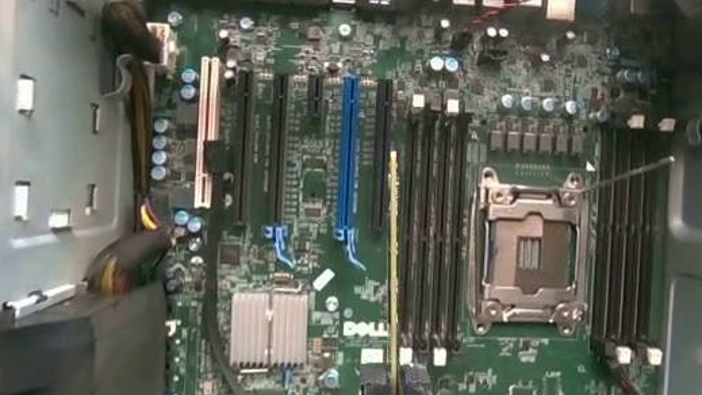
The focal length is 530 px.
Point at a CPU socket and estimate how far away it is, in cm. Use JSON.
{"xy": [528, 230], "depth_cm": 33.1}
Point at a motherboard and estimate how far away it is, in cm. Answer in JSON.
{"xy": [498, 115], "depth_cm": 33.2}
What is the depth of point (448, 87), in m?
0.329
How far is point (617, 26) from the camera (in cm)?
34.0
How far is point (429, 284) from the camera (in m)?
0.326
